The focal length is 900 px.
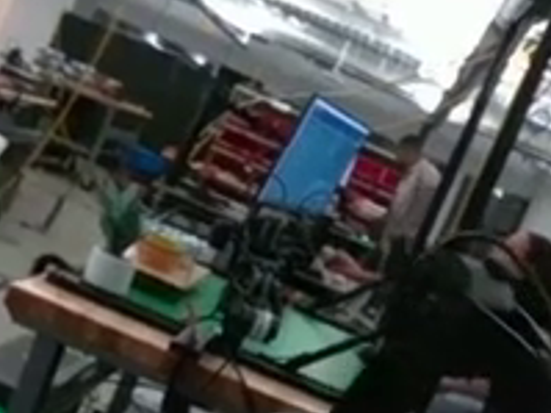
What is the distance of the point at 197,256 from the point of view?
245.2cm

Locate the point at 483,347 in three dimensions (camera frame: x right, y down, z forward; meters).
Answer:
(0.140, 0.095, 0.588)

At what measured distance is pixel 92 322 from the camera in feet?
6.053

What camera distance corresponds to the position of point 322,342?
213.4 cm

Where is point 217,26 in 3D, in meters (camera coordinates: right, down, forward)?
(-0.338, -1.092, 5.724)

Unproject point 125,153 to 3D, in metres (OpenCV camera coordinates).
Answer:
(-0.895, -0.308, 5.682)

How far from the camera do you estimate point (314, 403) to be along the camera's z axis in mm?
1834

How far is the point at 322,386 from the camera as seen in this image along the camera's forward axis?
1.903 m

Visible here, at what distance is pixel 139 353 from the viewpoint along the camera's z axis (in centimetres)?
182.7

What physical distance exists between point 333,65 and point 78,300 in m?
3.886

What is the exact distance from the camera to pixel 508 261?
63.4cm

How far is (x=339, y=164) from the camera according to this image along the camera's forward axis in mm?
3385

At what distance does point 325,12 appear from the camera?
5586 millimetres
